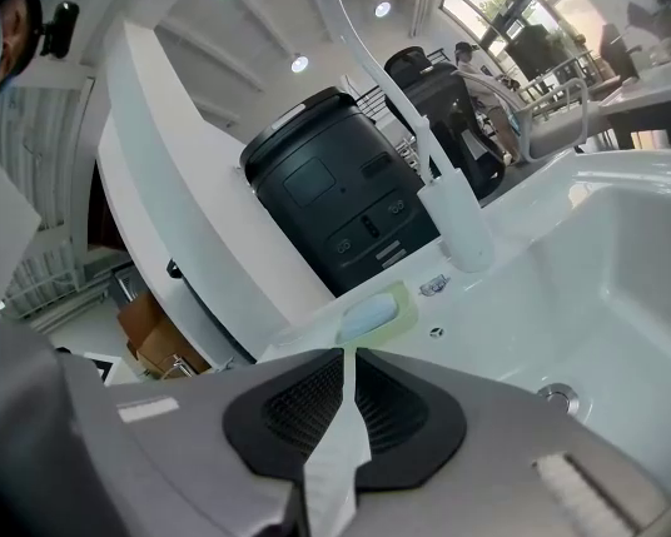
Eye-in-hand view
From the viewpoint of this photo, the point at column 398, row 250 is 62.1 cm away.
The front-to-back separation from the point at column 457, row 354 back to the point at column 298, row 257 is 40.8 cm.
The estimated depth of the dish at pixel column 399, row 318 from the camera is 21.1 cm.
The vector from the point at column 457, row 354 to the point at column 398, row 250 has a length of 46.5 cm.
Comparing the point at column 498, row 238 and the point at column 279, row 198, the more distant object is the point at column 279, row 198.
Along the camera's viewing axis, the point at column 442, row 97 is 62.2 cm out.
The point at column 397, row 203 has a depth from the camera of 59.0 cm.
